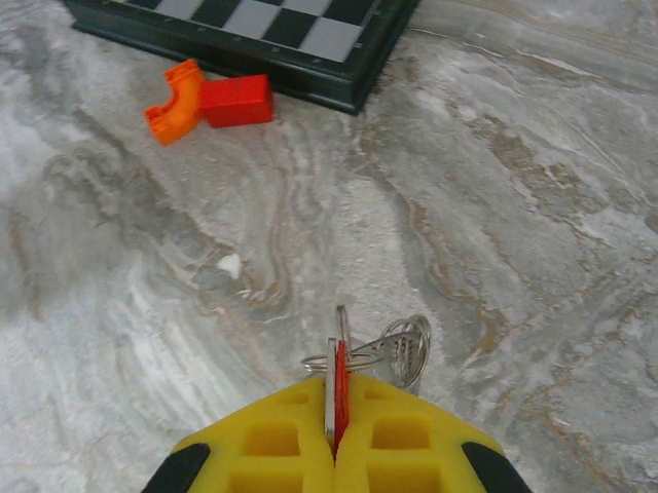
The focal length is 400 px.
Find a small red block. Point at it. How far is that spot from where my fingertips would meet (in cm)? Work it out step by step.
Where the fingertips would meet: at (334, 398), depth ≈ 9.3 cm
Small red block: at (233, 102), depth ≈ 33.9 cm
Forward = object depth − fingertip depth = 33.9 − 9.3 = 24.6 cm
Right of the fingertips ≈ -8.3 cm
Down from the fingertips ≈ -15.8 cm
Straight-line distance = √(forward² + right² + down²) = √(24.6² + (-8.3)² + (-15.8)²) = 30.4 cm
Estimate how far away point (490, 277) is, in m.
0.288
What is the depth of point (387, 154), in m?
0.336
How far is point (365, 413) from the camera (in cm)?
7.3
